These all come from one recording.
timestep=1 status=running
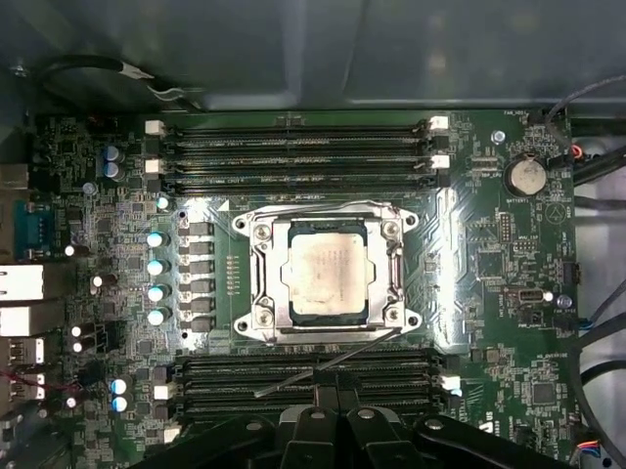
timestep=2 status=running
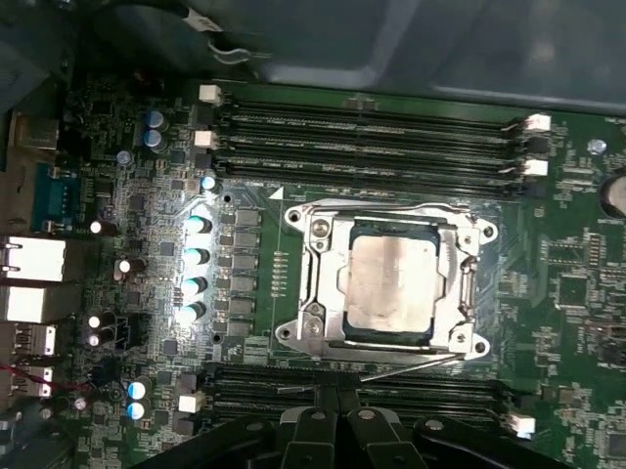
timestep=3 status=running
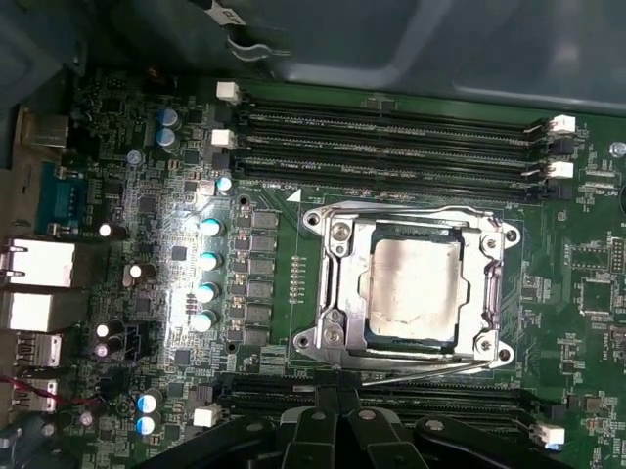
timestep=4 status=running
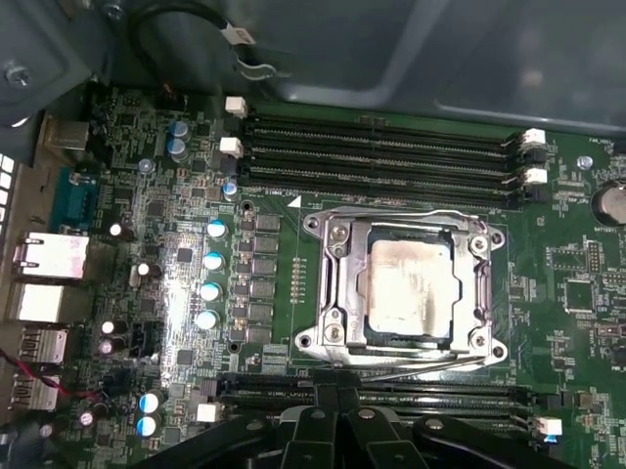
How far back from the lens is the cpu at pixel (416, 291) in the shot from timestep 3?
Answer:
Approx. 17.4 cm
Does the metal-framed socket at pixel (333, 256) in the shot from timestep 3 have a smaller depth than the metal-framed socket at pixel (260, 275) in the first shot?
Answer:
Yes
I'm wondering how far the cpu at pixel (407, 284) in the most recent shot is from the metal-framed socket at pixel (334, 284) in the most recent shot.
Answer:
Approx. 3.5 cm
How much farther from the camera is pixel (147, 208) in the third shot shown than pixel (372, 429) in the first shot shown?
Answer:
7.1 cm
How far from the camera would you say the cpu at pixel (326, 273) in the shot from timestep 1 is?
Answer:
Approx. 20.9 cm
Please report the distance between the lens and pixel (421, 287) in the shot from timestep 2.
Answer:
Approx. 18.1 cm
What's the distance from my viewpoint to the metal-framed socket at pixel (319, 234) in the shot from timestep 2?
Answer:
Approx. 18.3 cm
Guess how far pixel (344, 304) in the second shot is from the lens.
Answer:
Approx. 18.1 cm
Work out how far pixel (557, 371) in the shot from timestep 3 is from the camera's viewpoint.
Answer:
Approx. 18.4 cm
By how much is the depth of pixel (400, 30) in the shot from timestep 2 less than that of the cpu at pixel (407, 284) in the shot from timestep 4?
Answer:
4.3 cm
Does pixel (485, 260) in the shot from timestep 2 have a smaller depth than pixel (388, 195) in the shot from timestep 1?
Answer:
Yes
